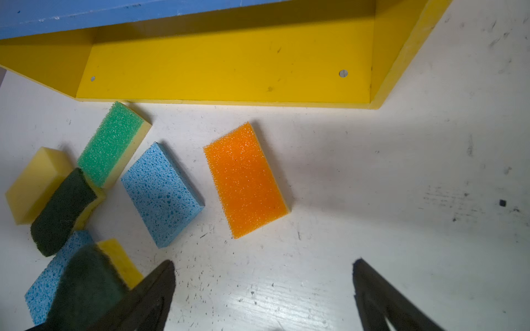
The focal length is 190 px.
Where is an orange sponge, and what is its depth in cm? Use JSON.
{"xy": [246, 181], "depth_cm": 22.0}
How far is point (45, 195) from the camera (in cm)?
29.1
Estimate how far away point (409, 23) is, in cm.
12.4
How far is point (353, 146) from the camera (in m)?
0.21
